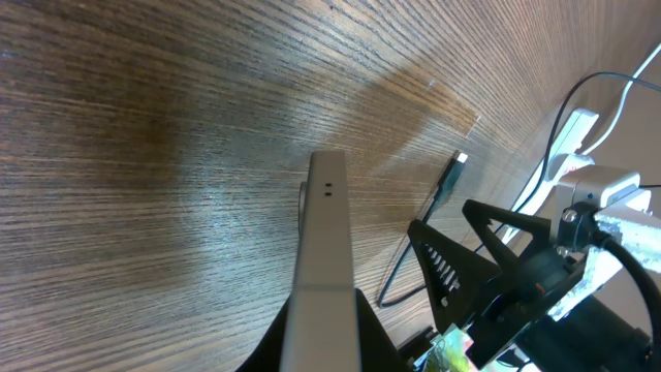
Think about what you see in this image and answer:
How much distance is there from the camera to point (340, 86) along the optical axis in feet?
0.428

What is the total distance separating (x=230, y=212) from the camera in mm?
127

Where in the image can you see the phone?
(327,238)

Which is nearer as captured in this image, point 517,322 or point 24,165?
point 24,165

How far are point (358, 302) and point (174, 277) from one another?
0.078 meters

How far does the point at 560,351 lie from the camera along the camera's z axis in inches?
7.41

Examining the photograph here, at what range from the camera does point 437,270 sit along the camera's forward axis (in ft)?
0.798

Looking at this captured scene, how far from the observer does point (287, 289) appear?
7.37 inches

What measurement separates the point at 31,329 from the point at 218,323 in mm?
75

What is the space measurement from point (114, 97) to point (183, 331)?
107 millimetres

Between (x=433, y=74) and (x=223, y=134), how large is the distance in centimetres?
11.5

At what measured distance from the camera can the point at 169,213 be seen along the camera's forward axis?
10.9cm

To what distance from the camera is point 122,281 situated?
0.362 feet

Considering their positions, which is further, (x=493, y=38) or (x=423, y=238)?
(x=423, y=238)

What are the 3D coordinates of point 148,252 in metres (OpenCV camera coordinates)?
(-0.061, 0.022, 0.111)

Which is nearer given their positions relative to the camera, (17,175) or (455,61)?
(17,175)

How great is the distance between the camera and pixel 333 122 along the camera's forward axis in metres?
0.139

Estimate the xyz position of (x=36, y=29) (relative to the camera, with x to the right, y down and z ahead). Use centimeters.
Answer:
(-5.8, -3.1, 6.6)
